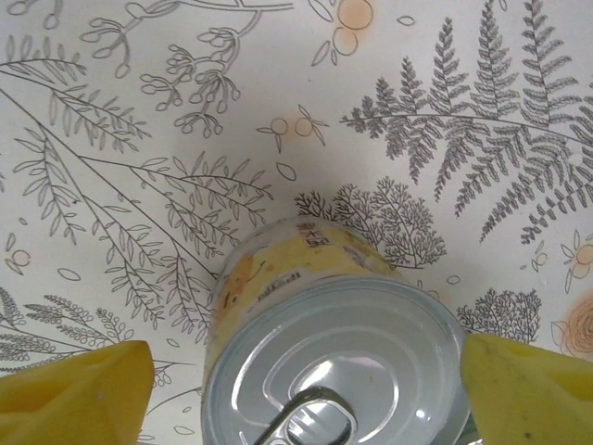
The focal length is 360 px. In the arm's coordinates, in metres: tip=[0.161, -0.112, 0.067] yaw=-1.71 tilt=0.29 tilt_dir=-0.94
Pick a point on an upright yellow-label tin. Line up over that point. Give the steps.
Upright yellow-label tin: at (315, 306)
Where the gripper would land: (306, 355)
Error right in the image ≈ 0.002 m
Error up in the image ≈ 0.015 m
Image right, in the arm's axes = (cos(yaw), sin(yaw)) = (cos(-1.71), sin(-1.71)) = (-0.139, -0.990)
Image up, in the arm's axes = (-sin(yaw), cos(yaw)) = (0.990, -0.139)
Move = error right × image right + error up × image up = 0.002 × (-0.139, -0.990) + 0.015 × (0.990, -0.139) = (0.015, -0.004) m
Target = tip + move = (0.161, -0.112) + (0.015, -0.004) = (0.176, -0.116) m
Length of the move = √(0.015² + (-0.004)²) = 0.016 m
Lined up to begin with (within 0.02 m)? 0.016 < 0.02, so yes
